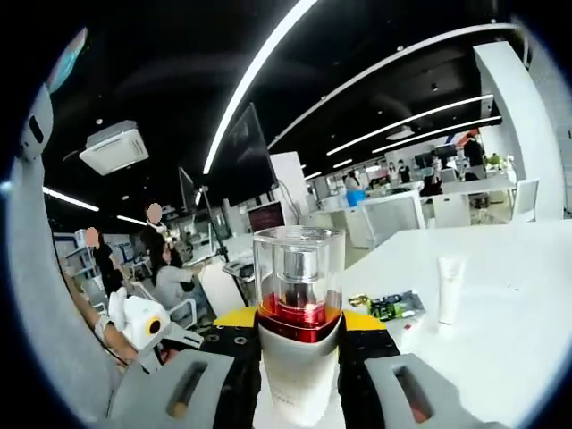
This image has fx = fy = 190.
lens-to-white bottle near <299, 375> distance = 0.3 ft
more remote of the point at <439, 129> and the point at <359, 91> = The point at <439, 129>
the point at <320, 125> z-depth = 13.0 ft
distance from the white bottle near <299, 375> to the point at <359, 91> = 12.3 ft
